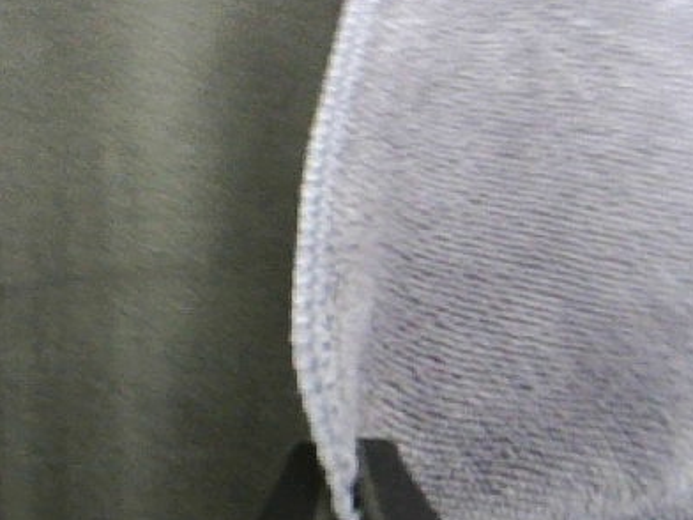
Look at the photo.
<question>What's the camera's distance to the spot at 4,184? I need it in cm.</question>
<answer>The depth is 18.7 cm.</answer>
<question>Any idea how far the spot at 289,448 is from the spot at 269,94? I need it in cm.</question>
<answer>Looks like 7.5 cm.</answer>
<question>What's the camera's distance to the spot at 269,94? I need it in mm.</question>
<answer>It's roughly 188 mm from the lens.</answer>
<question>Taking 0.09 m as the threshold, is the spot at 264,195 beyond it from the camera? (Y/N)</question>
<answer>Y</answer>
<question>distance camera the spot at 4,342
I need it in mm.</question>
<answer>Its depth is about 183 mm.</answer>
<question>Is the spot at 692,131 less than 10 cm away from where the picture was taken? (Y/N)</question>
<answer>N</answer>
